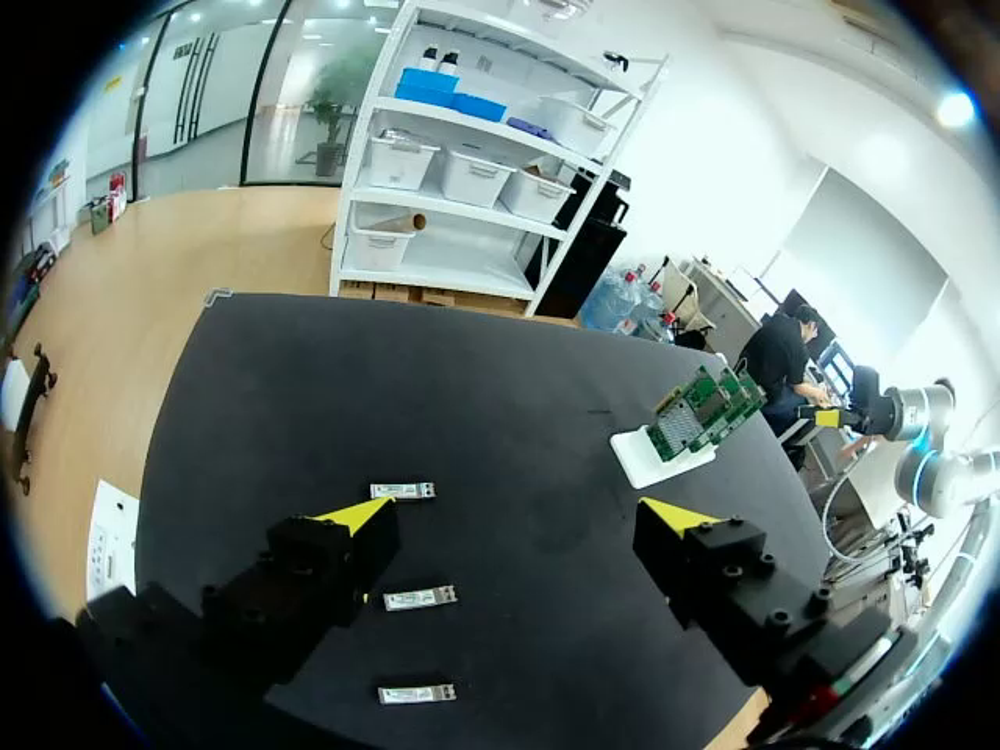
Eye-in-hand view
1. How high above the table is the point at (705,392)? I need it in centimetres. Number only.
13.1
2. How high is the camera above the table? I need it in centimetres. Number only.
27.0
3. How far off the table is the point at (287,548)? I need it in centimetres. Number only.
17.7
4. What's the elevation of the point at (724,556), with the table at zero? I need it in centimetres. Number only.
22.4
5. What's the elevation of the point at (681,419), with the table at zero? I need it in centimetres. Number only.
8.6
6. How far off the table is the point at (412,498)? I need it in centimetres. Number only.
0.0
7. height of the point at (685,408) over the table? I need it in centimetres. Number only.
10.0
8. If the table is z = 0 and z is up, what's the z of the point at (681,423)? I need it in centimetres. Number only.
8.4
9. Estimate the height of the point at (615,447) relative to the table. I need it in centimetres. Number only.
0.0
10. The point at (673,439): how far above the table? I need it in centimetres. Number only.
6.3
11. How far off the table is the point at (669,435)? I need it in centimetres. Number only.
6.1
